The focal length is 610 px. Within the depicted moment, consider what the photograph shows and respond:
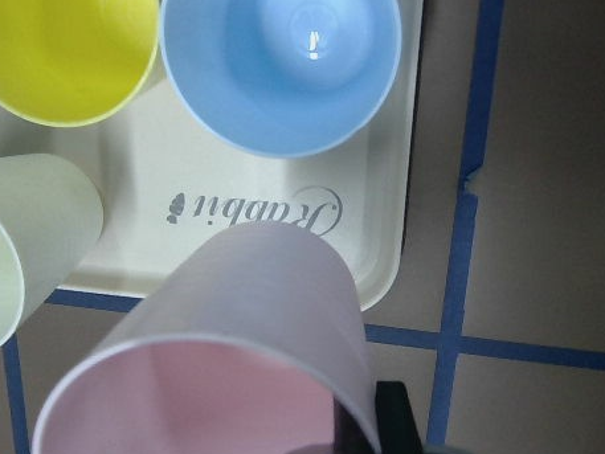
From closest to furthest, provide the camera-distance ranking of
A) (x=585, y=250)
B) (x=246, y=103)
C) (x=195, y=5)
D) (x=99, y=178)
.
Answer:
(x=195, y=5)
(x=246, y=103)
(x=585, y=250)
(x=99, y=178)

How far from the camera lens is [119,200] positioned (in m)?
0.312

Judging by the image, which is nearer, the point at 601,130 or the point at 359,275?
the point at 601,130

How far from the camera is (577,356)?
0.303m

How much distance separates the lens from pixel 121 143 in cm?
30.1

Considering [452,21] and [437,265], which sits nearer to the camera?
[452,21]

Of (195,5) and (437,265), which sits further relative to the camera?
(437,265)

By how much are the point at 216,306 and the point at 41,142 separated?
0.206 m

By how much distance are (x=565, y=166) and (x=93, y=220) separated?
223mm

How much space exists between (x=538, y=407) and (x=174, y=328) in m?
0.245

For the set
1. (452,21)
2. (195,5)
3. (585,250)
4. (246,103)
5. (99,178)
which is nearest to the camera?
(195,5)

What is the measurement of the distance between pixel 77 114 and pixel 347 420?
14.6cm

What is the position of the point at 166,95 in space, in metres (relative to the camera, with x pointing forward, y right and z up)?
(0.288, -0.064, 0.062)

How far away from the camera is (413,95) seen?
0.855ft

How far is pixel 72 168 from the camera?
301mm

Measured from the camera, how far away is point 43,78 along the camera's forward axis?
23.2cm

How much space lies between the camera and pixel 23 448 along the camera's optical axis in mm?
382

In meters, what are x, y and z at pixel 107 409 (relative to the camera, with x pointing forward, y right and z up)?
(0.169, -0.052, -0.049)

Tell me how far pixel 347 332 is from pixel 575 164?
0.543ft

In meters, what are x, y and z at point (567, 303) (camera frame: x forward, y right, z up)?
(0.295, 0.128, -0.037)

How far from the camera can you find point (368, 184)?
287 millimetres

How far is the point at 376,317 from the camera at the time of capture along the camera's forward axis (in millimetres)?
314

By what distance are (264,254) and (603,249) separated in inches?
7.24
